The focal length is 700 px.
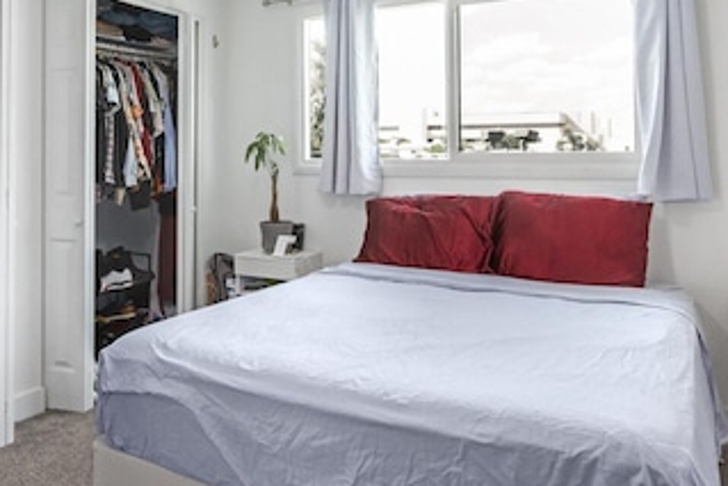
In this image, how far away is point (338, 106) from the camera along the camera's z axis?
4227 millimetres

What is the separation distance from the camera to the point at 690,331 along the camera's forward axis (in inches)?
110

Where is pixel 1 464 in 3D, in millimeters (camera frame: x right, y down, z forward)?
(-1516, 922, 2868)

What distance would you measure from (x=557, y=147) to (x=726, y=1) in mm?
1031

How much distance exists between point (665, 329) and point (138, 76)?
117 inches

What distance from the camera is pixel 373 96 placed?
4.26 metres

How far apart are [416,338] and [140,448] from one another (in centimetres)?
96

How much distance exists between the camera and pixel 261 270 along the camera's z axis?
423 centimetres

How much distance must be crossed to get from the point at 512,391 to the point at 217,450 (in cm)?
84

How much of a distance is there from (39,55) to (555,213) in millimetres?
2694

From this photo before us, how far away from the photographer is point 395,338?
2.43 metres

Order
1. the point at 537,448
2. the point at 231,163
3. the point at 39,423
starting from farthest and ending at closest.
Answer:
the point at 231,163, the point at 39,423, the point at 537,448

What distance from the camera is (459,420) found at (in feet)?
5.99

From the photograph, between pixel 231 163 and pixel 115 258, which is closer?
pixel 115 258

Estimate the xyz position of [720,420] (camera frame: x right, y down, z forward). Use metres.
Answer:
(1.36, 0.67, 3.11)

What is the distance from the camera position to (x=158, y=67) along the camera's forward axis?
13.8 feet

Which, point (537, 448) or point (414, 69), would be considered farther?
point (414, 69)

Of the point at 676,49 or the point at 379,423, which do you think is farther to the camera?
the point at 676,49

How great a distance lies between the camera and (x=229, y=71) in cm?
477

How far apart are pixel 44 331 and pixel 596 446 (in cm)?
283

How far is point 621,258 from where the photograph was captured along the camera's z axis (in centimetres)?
340

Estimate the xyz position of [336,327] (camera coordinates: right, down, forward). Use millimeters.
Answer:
(-109, 289, 2544)

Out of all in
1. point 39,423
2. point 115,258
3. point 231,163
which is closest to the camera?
point 39,423
